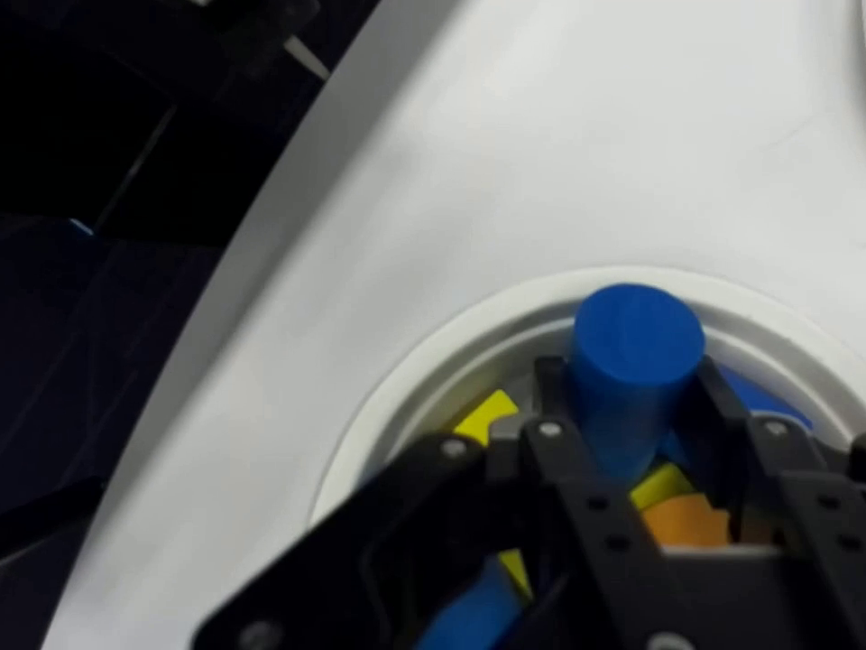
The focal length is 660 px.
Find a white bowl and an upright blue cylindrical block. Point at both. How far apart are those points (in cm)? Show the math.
White bowl: pixel (458, 338), depth ≈ 19.3 cm
Upright blue cylindrical block: pixel (637, 338), depth ≈ 15.6 cm
Difference in the image plane ≈ 4.5 cm
Depth difference = 19.3 - 15.6 = 3.7 cm
Distance = √(difference in the image plane² + depth difference²) = √(4.5² + 3.7²) = 5.8 cm
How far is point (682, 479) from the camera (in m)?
0.193
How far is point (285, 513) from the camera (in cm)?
22.2
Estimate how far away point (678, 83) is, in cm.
20.6
